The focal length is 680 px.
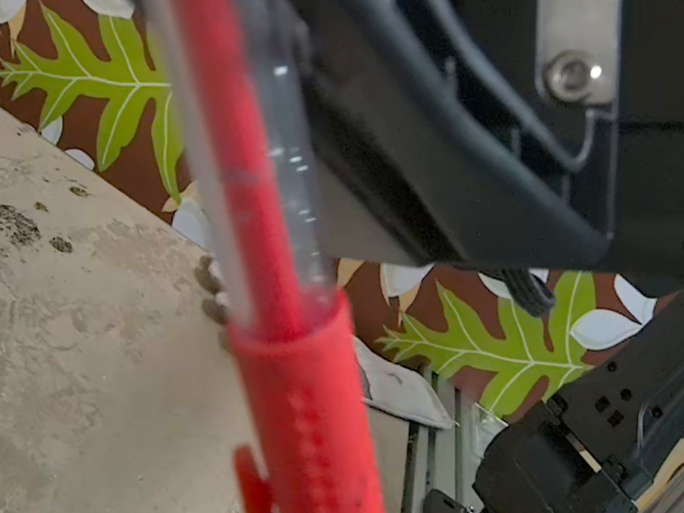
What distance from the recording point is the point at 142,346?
1.667 feet

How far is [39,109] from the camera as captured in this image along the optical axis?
29.88 inches

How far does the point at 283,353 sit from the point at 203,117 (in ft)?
0.06

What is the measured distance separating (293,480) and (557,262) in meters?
0.05

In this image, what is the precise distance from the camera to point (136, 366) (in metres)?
0.49

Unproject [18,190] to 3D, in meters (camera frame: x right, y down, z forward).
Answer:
(-0.269, -0.053, 0.578)

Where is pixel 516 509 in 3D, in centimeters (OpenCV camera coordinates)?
(10.5, 14.1, 41.4)

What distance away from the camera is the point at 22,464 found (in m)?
0.37

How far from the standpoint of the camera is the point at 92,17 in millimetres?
716

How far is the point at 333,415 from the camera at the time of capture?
0.06 m

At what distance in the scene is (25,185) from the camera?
0.59 metres

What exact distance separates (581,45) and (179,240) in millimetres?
610

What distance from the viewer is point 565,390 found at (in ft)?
1.37

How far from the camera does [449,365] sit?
0.75 m

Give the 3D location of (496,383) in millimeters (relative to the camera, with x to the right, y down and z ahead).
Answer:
(170, 129, 749)
